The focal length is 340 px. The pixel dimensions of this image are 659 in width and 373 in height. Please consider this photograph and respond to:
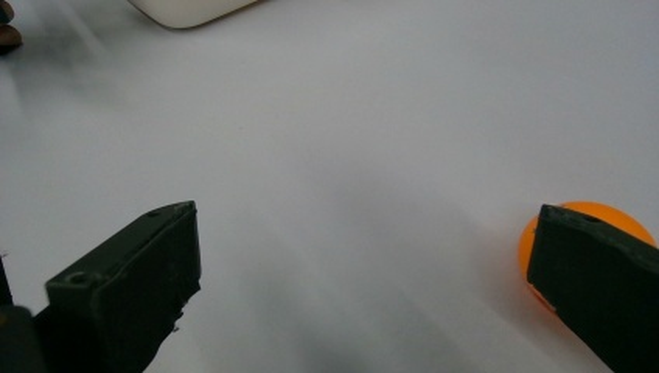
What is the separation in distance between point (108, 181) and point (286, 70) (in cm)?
13.2

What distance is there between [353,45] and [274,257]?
17.5 cm

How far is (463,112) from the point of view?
0.197m

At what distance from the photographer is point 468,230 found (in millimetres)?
149

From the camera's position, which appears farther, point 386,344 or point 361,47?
point 361,47

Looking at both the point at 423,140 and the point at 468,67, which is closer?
the point at 423,140

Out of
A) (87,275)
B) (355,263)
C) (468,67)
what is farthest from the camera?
(468,67)

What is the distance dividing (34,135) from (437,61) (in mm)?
270

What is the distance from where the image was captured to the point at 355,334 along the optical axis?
0.414 ft

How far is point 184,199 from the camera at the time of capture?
0.571ft

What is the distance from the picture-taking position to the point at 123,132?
0.695 ft

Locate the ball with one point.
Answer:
[611,218]

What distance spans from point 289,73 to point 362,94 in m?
0.057

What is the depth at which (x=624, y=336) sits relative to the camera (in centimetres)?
6.4

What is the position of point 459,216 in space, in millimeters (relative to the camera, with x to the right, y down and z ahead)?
(59, 14, 154)

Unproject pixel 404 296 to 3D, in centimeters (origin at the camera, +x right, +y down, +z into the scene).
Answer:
(3.0, 4.4, 13.4)

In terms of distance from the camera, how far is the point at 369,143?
7.36 inches

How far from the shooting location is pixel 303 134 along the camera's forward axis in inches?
7.73
